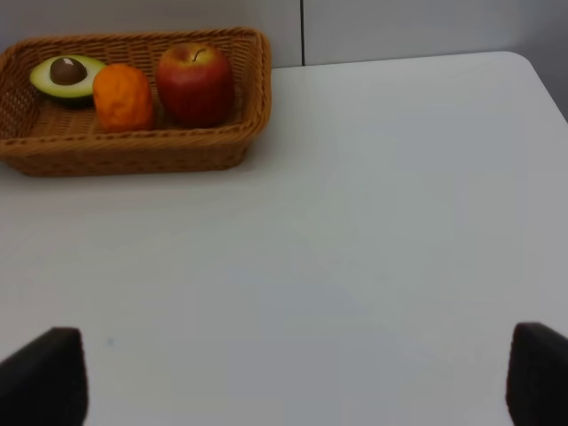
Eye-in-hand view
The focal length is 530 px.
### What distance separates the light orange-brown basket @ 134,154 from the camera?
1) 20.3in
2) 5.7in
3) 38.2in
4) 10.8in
1)

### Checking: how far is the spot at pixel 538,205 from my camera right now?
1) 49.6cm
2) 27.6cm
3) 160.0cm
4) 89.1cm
1)

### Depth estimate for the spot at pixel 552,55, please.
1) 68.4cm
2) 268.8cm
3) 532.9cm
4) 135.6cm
1)

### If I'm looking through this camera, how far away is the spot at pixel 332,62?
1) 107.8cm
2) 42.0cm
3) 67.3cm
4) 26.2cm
3)

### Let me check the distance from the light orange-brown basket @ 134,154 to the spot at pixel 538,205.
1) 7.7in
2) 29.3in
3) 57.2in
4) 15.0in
4)

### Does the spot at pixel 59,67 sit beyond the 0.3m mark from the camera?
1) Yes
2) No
1)

